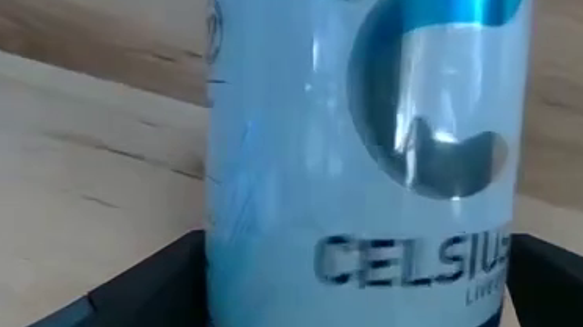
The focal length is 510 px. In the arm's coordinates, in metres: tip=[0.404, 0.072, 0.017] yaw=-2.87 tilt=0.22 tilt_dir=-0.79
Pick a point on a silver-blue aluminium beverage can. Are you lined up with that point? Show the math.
Silver-blue aluminium beverage can: pixel (362, 180)
Spot straight below the gripper: (374, 250)
Error right in the picture ≈ -0.002 m
Error up in the picture ≈ 0.021 m
Picture right, in the arm's axes = (cos(yaw), sin(yaw)) = (cos(-2.87), sin(-2.87)) = (-0.963, -0.268)
Picture up, in the arm's axes = (-sin(yaw), cos(yaw)) = (0.268, -0.963)
Move = error right * picture right + error up * picture up = -0.002 * (-0.963, -0.268) + 0.021 * (0.268, -0.963) = (0.008, -0.020) m
New position = tip + move = (0.404, 0.072) + (0.008, -0.020) = (0.412, 0.052) m
Distance to move = sqrt(0.008^2 + (-0.020)^2) = 0.022 m
Lined up (within 0.02 m)? 0.022 >= 0.02, so no
